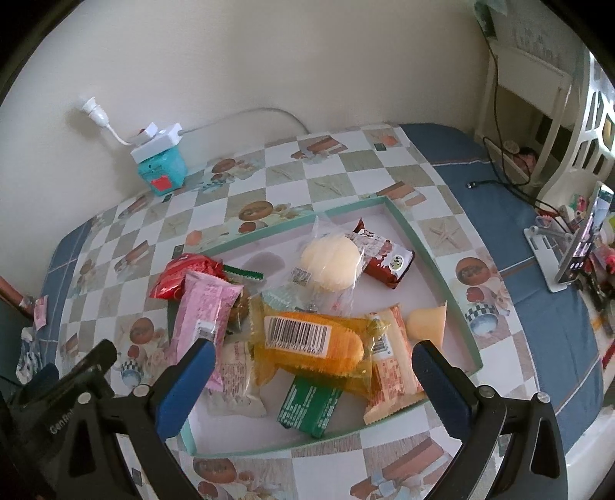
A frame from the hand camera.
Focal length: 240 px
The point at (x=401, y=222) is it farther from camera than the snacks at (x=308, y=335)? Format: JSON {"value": true}
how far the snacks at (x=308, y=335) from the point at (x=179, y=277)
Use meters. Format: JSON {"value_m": 0.151}
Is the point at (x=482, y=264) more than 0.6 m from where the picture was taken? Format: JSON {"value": false}
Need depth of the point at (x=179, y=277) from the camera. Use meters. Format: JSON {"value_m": 0.217}
